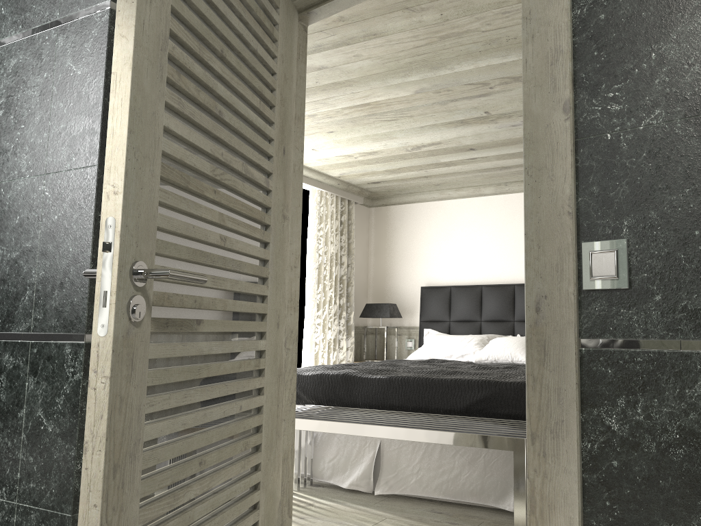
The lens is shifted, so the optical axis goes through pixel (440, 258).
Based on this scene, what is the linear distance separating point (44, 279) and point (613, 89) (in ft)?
6.32

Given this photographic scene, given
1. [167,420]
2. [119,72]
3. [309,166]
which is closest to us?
[119,72]

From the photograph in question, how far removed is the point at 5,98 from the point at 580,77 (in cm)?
211

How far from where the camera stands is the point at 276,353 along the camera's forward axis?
2271mm

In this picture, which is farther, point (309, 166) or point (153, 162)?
point (309, 166)

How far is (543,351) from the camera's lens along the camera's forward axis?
5.39 feet

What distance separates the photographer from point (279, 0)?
2332 millimetres

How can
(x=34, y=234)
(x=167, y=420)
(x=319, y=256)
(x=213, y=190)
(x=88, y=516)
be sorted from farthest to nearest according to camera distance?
(x=319, y=256), (x=34, y=234), (x=213, y=190), (x=167, y=420), (x=88, y=516)

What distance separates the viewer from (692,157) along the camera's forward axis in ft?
4.85

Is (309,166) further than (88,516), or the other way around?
(309,166)

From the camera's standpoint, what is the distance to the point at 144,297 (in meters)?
1.44

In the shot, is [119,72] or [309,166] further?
[309,166]

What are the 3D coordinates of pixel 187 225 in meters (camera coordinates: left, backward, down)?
(0.69, -1.64, -0.09)

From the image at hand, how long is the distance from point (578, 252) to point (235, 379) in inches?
46.6

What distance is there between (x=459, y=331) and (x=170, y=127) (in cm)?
557

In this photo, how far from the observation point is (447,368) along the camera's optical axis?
491 cm

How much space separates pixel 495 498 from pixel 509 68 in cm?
271

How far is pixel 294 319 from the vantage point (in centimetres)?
245

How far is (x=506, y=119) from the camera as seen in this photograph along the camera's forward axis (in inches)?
190

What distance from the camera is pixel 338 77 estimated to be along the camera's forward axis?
4.05 meters

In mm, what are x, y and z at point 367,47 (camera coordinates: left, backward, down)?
(435, -3614, -1274)

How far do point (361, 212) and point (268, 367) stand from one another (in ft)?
18.3

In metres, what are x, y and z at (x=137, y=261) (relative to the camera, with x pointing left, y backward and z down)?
(0.71, -1.41, 0.01)
